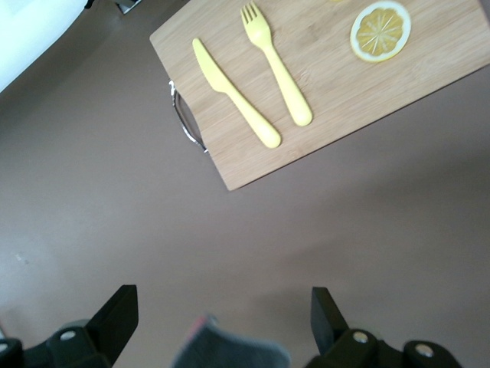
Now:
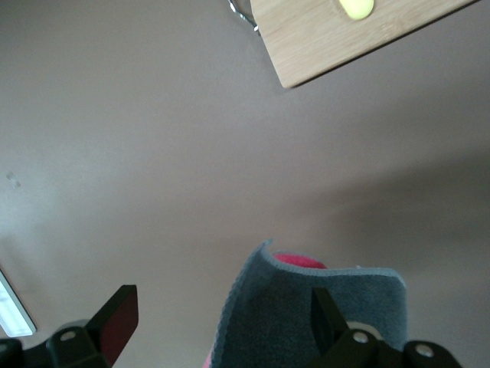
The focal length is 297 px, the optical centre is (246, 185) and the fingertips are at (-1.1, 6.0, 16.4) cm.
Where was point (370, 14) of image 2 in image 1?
[280, 145]
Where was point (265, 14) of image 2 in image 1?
[211, 142]
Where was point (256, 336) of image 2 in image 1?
out of view
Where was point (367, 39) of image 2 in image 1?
[281, 159]
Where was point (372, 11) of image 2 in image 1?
[281, 143]
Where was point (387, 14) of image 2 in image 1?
[291, 145]
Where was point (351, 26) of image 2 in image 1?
[269, 151]
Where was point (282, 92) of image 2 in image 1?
[229, 192]
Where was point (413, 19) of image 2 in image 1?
[307, 148]
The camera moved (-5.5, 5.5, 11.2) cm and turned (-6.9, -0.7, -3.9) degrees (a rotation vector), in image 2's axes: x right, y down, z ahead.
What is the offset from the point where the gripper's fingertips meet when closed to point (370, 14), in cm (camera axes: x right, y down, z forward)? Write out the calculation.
In image 1: (280, 145)
Lens distortion: small
Corrected for the turn = (280, 145) rotated by (6.9, 0.7, 3.9) degrees = (288, 110)
Shift in y = 110 - 14 = 96 px
Pixels from centre = 110 - 185 = -75 px
Depth = (focal length · move down - pixels from centre · move ahead) / shift = (297 · 5.5 - (-75) · 11.2) / 96 = (1633.5 - (-840)) / 96 = 2473.5 / 96 = 25.8 cm
Right of the camera = (x - centre x) · depth / focal length = (370 - 246) · 25.8 / 297 = 10.8 cm
Down from the camera = (y - centre y) · depth / focal length = (14 - 185) · 25.8 / 297 = -14.9 cm
Offset = (right, down, depth) - fingertips = (10.8, -14.9, 25.8) - (-1.1, 6.0, 16.4) = (11.9, -20.9, 9.4) cm
Between the fingers? no
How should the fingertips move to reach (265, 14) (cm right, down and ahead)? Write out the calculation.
In image 1: (211, 142)
Lens distortion: small
Corrected for the turn = (211, 142) rotated by (6.9, 0.7, 3.9) degrees = (218, 103)
Shift in y = 103 - 14 = 89 px
Pixels from centre = 103 - 185 = -82 px
Depth = (focal length · move down - pixels from centre · move ahead) / shift = (297 · 5.5 - (-82) · 11.2) / 89 = (1633.5 - (-918.4)) / 89 = 2551.9 / 89 = 28.7 cm
Right of the camera ≈ 1.8 cm
Down from the camera ≈ -16.7 cm
Offset = (right, down, depth) - fingertips = (1.8, -16.7, 28.7) - (-1.1, 6.0, 16.4) = (2.9, -22.7, 12.3) cm
Between the fingers? no
